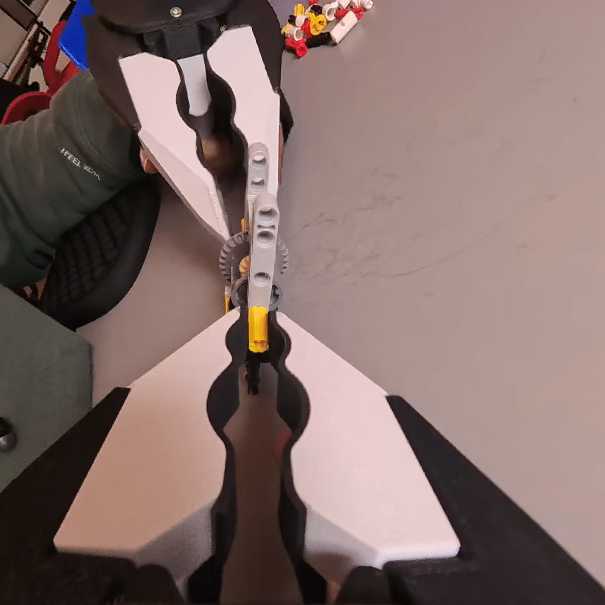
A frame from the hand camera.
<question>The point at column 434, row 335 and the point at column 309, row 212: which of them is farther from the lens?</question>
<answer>the point at column 309, row 212</answer>
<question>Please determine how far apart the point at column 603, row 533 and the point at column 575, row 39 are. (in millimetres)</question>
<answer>roughly 168 mm</answer>
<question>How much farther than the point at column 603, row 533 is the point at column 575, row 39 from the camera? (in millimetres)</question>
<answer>roughly 76 mm</answer>
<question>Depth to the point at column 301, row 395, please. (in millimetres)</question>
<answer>roughly 96 mm</answer>
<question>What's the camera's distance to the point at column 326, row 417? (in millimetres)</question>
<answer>roughly 87 mm</answer>
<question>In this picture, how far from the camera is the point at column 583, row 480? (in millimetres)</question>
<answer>roughly 105 mm</answer>
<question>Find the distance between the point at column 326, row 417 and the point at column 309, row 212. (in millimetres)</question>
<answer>roughly 152 mm</answer>
